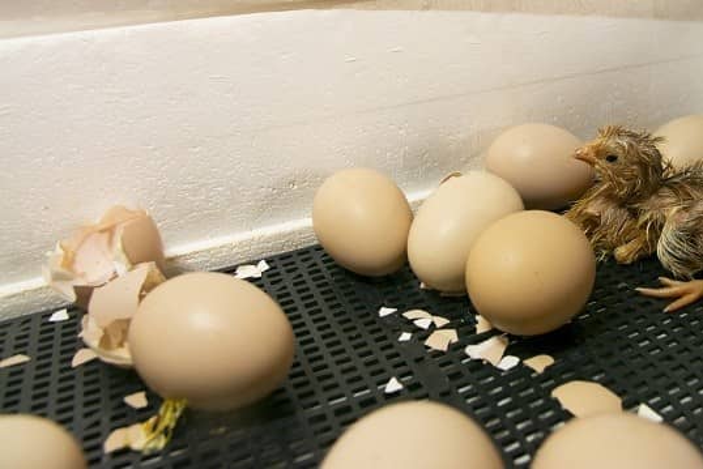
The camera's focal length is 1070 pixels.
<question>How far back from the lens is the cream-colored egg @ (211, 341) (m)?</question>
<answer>About 0.317 metres.</answer>
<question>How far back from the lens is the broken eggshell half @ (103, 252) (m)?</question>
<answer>About 0.383 metres.</answer>
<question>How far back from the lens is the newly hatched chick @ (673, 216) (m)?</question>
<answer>About 0.403 metres.</answer>
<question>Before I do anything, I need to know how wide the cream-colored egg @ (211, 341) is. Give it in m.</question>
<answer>About 0.041 metres.</answer>
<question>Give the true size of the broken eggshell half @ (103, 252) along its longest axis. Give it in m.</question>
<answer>About 0.044 metres.</answer>
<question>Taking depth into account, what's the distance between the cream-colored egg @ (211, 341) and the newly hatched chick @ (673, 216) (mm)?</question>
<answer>About 181 millimetres.</answer>
